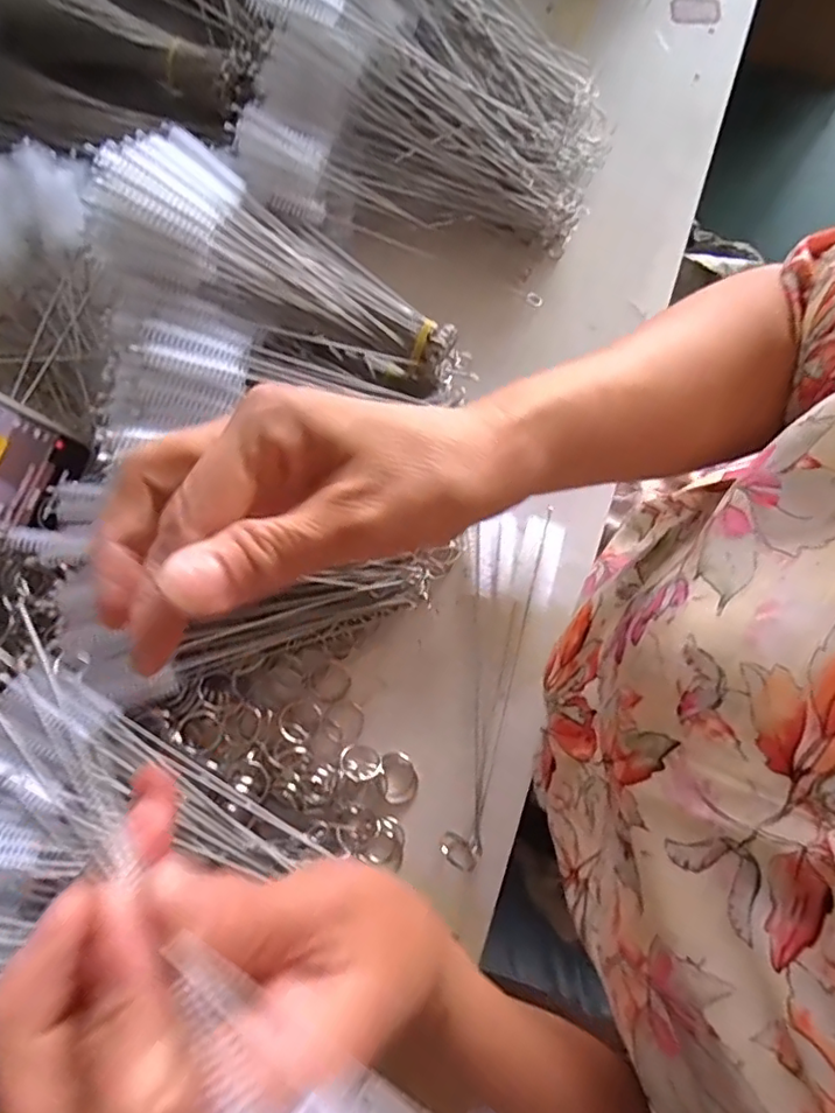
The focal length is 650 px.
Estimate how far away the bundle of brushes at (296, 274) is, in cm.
37.2
